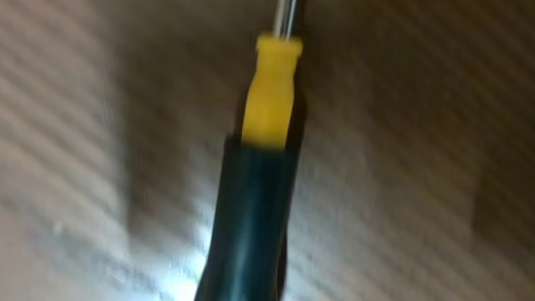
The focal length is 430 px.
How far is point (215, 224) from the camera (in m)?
0.11
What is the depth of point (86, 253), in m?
0.12
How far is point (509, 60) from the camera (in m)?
0.10
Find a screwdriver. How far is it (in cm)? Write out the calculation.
Location: (250, 236)
Edges: (219, 174), (292, 189)
Span in the image = sqrt((292 - 219)^2 + (189 - 174)^2) = 75 px
True span ≈ 1.9 cm
Depth = focal length * true span / span in the image = 430 * 1.9 / 75 = 10.9 cm
